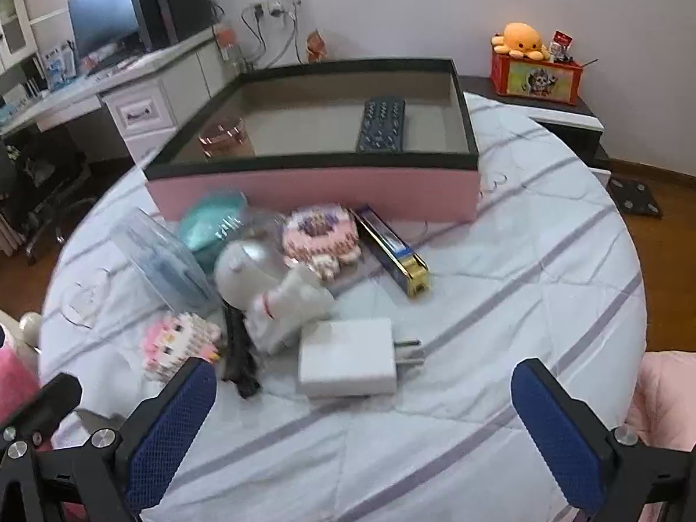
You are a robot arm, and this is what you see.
Compare the round brick cake with the monitor: which one is closer to the camera? Tell me briefly.
Pretty sure it's the round brick cake.
Which of the two, the black remote or the blue-gold box at [392, 253], is further from the camera? Tell me briefly.
The black remote is the farther one.
I need the length of the white charger. (in millimetres) Tell me briefly.
Probably 68 mm.
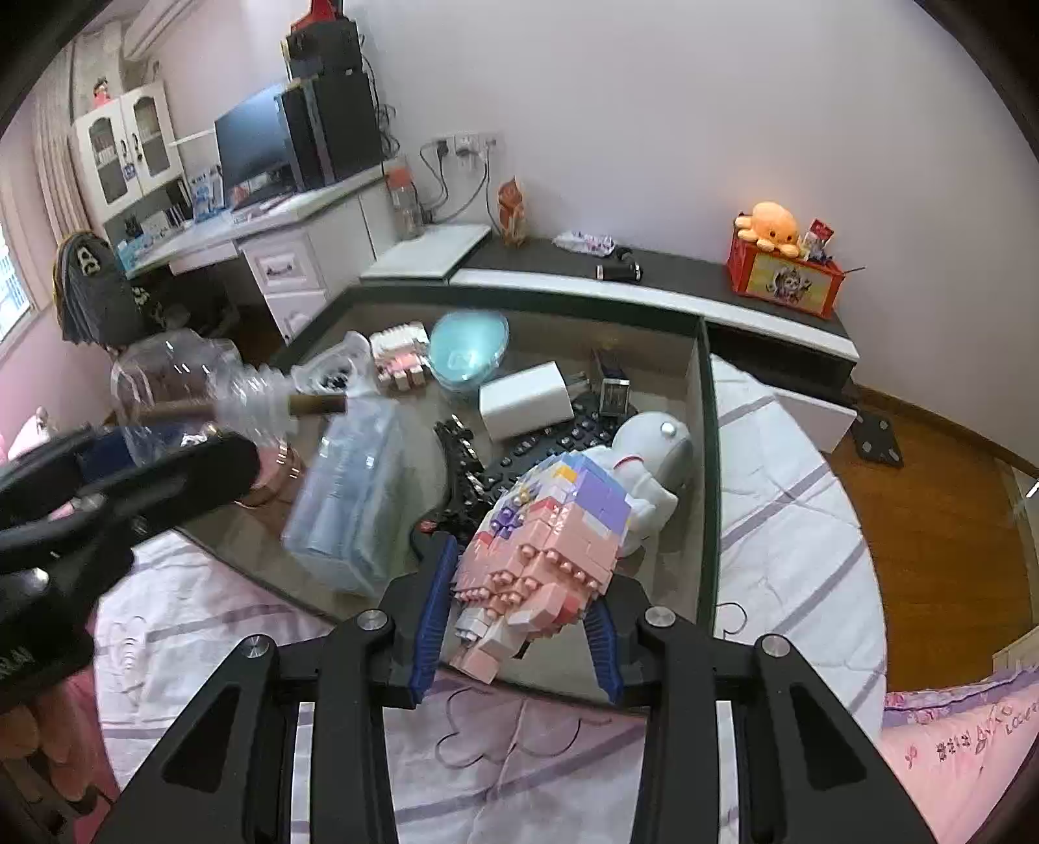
Compare the remote control with the white figurine: which one is closer to the camera? Tell me briefly.
Pretty sure it's the white figurine.
